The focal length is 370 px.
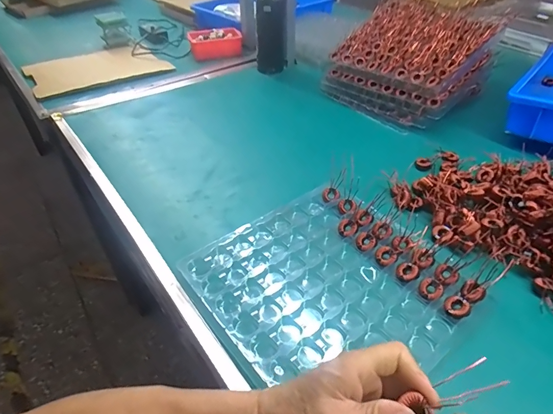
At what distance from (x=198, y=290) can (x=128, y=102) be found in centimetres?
57.4

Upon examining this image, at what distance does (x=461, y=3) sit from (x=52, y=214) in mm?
1581

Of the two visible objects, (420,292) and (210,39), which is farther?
(210,39)

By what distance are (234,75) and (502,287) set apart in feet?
2.653

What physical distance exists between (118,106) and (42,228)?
0.934m

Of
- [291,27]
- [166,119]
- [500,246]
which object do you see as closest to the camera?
[500,246]

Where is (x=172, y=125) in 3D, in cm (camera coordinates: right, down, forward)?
(-22.1, -17.5, 78.5)

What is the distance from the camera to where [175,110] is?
32.94 inches

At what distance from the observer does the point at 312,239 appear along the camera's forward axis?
517mm

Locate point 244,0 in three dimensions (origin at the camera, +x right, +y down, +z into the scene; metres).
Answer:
(-0.093, -0.589, 1.051)

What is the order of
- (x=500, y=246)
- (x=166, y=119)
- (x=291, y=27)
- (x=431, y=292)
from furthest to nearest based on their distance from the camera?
(x=291, y=27) → (x=166, y=119) → (x=500, y=246) → (x=431, y=292)

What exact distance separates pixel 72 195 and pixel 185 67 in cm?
85.9

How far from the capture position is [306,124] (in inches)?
36.99

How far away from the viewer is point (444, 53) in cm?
75.0

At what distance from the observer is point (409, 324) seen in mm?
417

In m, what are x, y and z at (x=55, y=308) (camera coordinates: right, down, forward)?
(-0.738, 0.340, 1.229)

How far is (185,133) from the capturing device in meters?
0.772

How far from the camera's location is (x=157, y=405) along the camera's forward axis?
0.299 meters

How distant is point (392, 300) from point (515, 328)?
13.4 cm

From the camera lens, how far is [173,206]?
0.574 metres

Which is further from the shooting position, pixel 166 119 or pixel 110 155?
pixel 166 119

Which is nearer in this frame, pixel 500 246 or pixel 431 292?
pixel 431 292

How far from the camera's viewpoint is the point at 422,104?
733 mm
